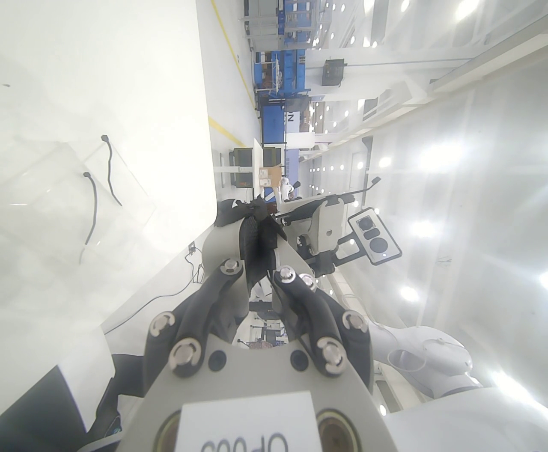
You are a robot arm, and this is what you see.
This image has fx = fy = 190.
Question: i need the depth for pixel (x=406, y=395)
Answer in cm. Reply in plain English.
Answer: The depth of pixel (x=406, y=395) is 358.8 centimetres.

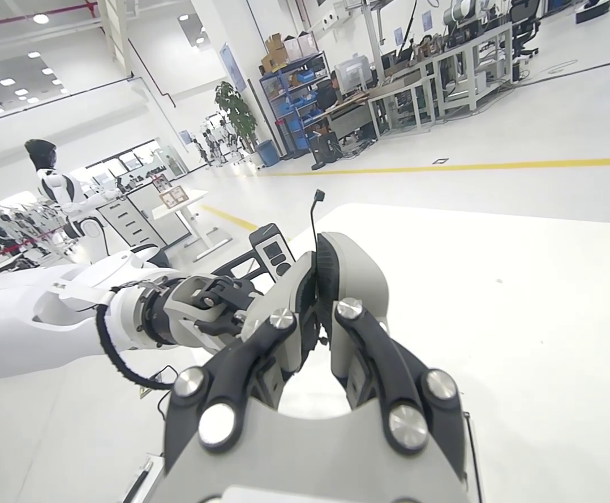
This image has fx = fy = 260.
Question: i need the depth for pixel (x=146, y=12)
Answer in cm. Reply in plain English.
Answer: The depth of pixel (x=146, y=12) is 522.2 centimetres.

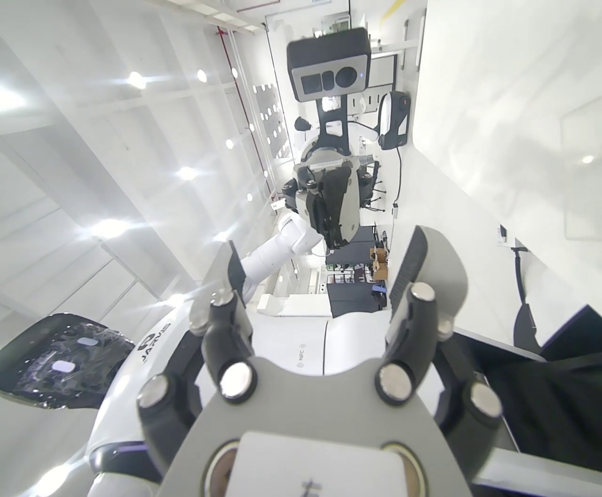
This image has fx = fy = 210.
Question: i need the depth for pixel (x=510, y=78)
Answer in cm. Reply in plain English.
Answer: The depth of pixel (x=510, y=78) is 25.2 centimetres.

